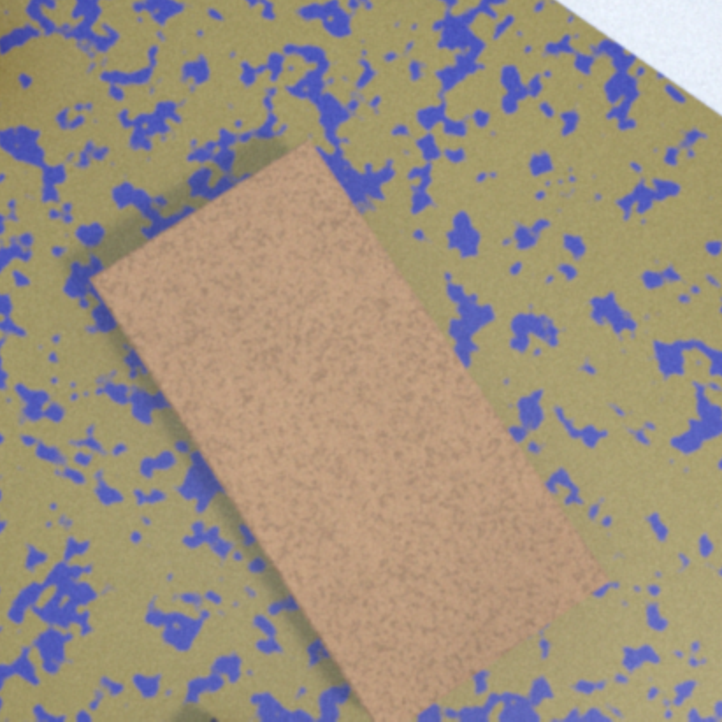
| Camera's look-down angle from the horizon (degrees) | 84 |
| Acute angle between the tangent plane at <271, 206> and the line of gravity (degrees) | 90 |
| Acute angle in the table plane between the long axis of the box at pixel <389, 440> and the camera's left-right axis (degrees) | 56 |
